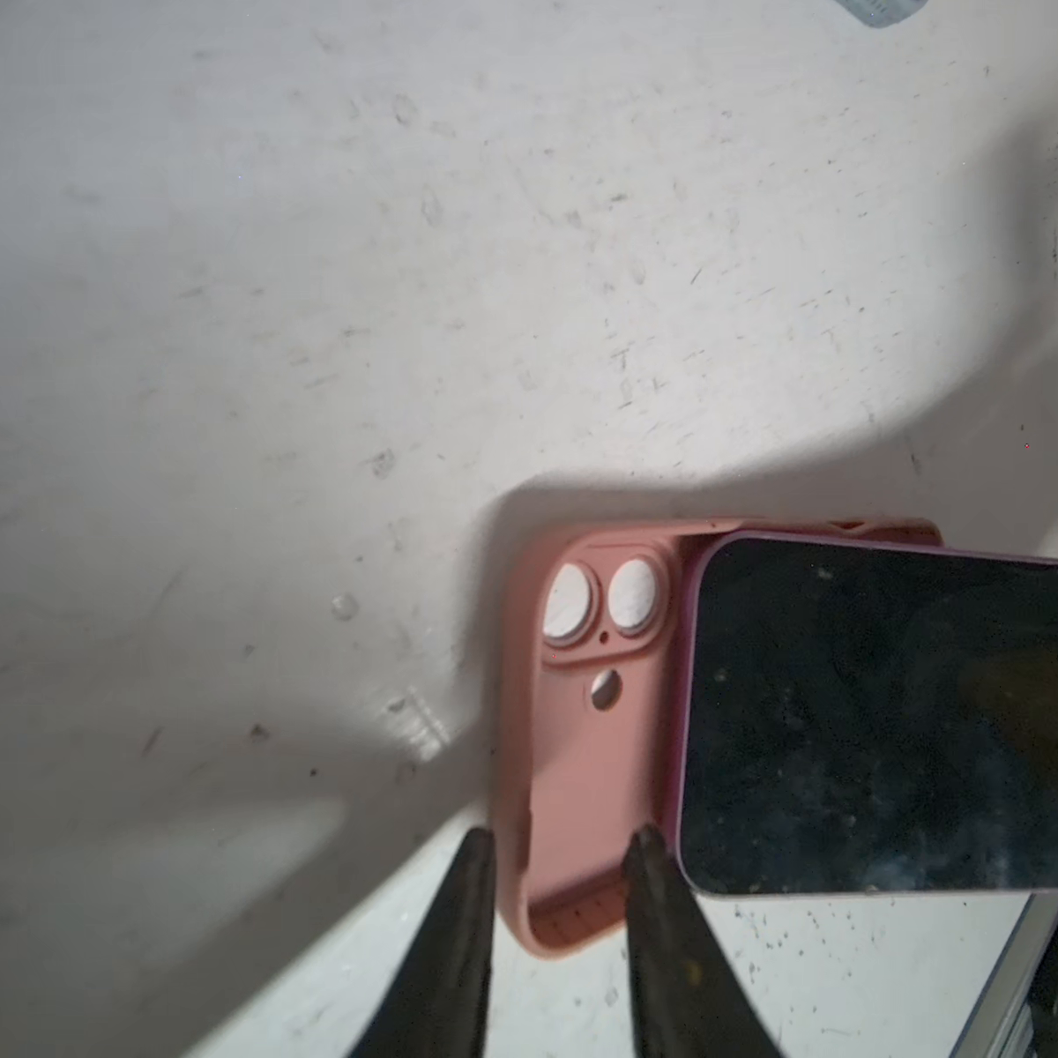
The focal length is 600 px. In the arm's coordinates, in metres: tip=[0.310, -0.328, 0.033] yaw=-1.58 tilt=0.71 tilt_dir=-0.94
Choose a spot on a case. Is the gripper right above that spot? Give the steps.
Case: pixel (588, 787)
Going straight down, the gripper lands at: (511, 821)
Gap right in the picture ≈ 0.018 m
Gap up in the picture ≈ 0.000 m
Picture right, in the arm's axes = (cos(yaw), sin(yaw)) = (cos(-1.58), sin(-1.58)) = (-0.009, -1.000)
Picture up, in the arm's axes = (-sin(yaw), cos(yaw)) = (1.000, -0.009)
Move = gap right × picture right + gap up × picture up = 0.018 × (-0.009, -1.000) + 0.000 × (1.000, -0.009) = (0.000, -0.018) m
Goal = tip + move = (0.310, -0.328) + (0.000, -0.018) = (0.310, -0.346) m
Length of the move = √(0.000² + (-0.018)²) = 0.018 m
Lined up (within 0.02 m)? 0.018 < 0.02, so yes
